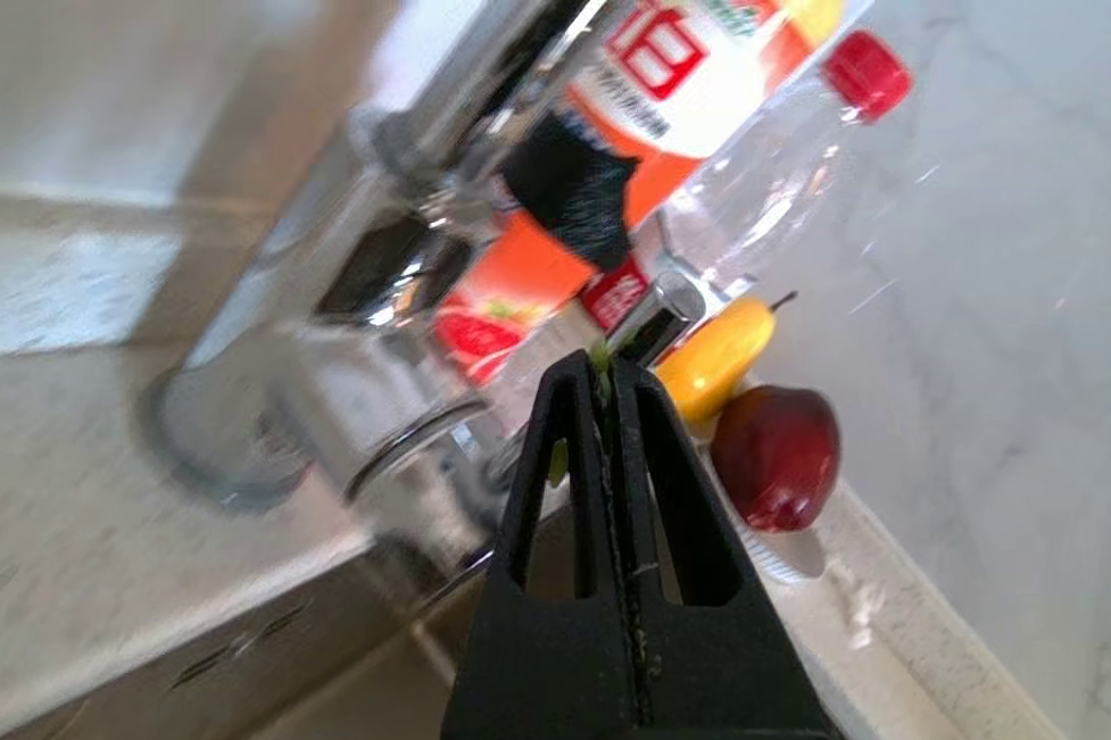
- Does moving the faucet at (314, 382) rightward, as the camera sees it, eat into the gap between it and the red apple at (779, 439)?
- yes
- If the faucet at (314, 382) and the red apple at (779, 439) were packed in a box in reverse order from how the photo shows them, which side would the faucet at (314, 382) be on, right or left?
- right
